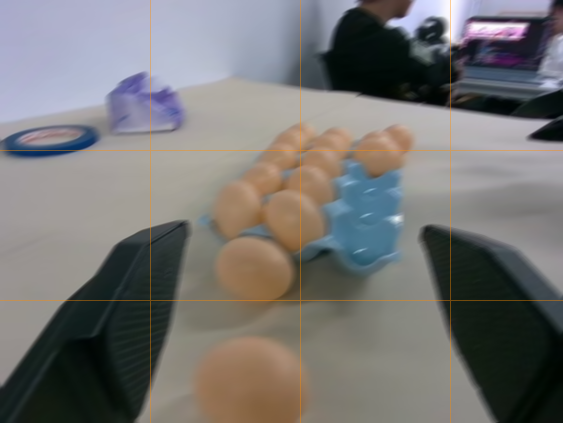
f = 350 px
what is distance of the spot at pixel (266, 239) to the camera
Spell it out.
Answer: Twenty-four centimetres
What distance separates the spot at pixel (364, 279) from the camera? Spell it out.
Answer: Twenty-three centimetres
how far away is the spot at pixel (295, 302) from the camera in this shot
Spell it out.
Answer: Twenty-one centimetres
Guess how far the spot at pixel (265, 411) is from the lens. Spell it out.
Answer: Thirteen centimetres
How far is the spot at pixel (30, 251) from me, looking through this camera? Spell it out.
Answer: Twenty-five centimetres
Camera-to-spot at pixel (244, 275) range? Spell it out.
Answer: Twenty centimetres
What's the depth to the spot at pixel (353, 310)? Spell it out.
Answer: Twenty-one centimetres
